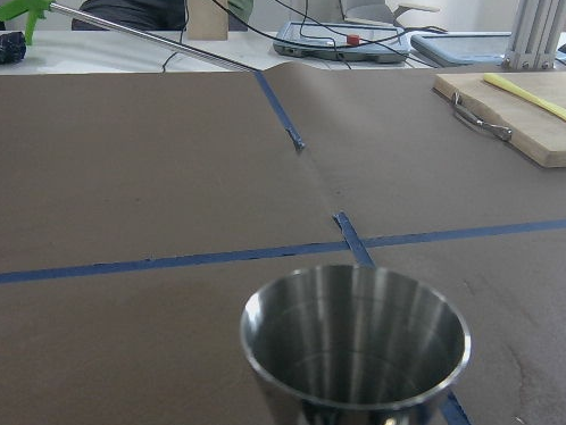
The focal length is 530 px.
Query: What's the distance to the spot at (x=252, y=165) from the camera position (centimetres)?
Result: Around 45.4 centimetres.
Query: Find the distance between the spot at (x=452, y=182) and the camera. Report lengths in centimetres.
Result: About 44.0 centimetres.
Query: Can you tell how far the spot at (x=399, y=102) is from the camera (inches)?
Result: 23.9 inches or so.
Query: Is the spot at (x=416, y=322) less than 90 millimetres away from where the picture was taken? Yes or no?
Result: no
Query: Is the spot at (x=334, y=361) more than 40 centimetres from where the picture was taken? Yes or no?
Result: no
